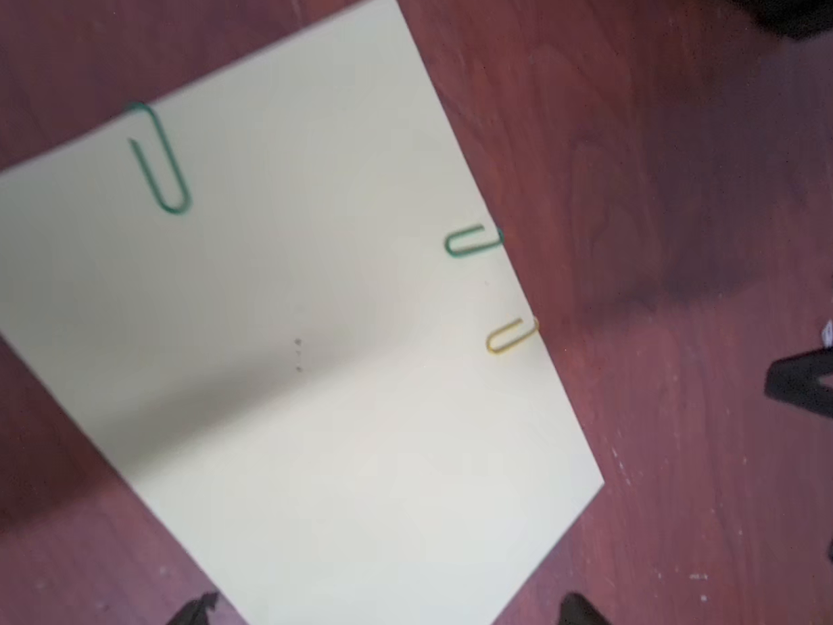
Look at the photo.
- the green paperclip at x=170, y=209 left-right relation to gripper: left
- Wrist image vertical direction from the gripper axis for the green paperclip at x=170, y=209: up
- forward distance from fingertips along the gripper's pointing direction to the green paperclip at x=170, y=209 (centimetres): 6.9
